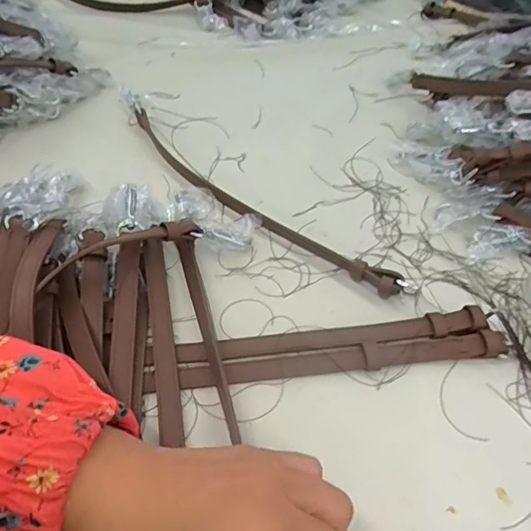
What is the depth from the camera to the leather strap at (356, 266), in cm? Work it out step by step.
Edge pixels: (134, 112), (410, 290)
True size parallel to the image plane ≈ 29.4 cm
Size in the image = sqrt((410 - 134)^2 + (290 - 112)^2) = 328 px
Focal length ≈ 490 px
Distance = focal length * true size / size in the image = 490 * 29.4 / 328 = 43.9 cm
